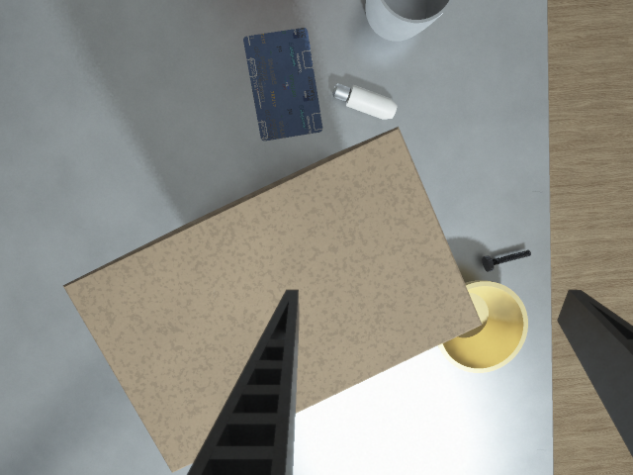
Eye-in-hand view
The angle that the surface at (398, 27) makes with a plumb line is 2 degrees.
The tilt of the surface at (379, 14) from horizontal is 88 degrees.
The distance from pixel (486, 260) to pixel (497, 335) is 7 centimeters.
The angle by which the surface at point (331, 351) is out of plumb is 90 degrees.
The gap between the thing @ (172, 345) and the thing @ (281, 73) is 2 centimeters.
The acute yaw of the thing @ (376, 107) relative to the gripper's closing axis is 19 degrees.
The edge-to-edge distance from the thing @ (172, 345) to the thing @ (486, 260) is 10 centimeters.
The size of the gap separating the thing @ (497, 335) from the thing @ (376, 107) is 15 centimeters.
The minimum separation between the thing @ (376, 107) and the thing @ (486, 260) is 15 centimeters.
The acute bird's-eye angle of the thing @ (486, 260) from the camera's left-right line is 14 degrees.
